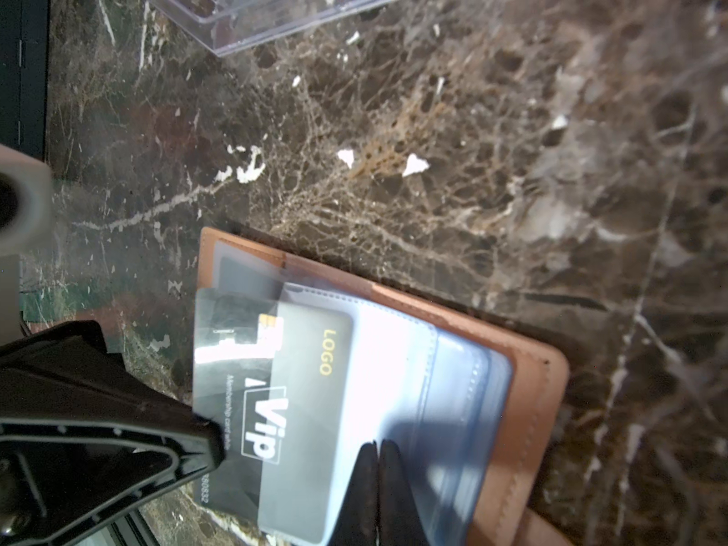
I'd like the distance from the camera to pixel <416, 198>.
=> 9.5 centimeters
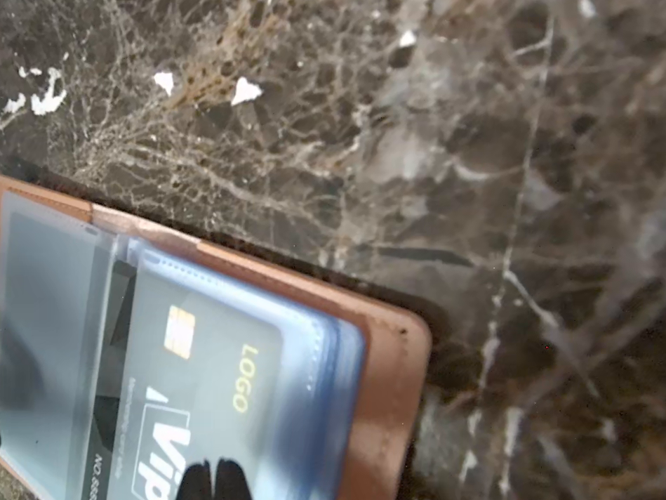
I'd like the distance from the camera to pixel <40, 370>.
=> 14.3 centimeters
